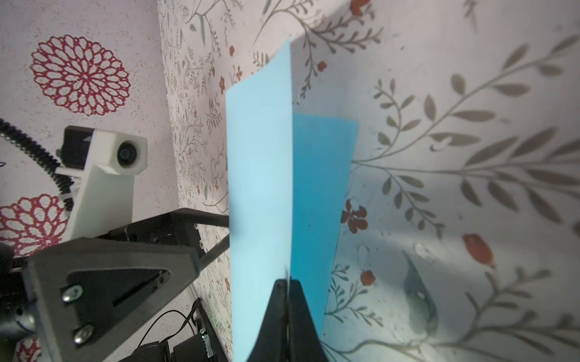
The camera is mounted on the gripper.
- Does the surface at x=478, y=137 fall at a range of less than 3 centimeters from the camera?
- no
- From where this photo was taken, how far away is the surface at x=457, y=296? I need it in cm.
- 7.3 centimeters
- I want to know how far the surface at x=320, y=122 is from the camera. I need it in cm.
- 11.4 centimeters
- Depth reading at the surface at x=438, y=267? I need it in cm.
- 7.7 centimeters
- Tell me if the surface at x=372, y=342 is beyond 5 centimeters from the camera.
- yes
- From the camera's point of view, which is nearer: the surface at x=492, y=226 or the surface at x=388, y=259?
- the surface at x=492, y=226
- How far apart are the surface at x=372, y=342 and the surface at x=478, y=137 in real space, point to point? I need it in cm.
- 10.2 centimeters
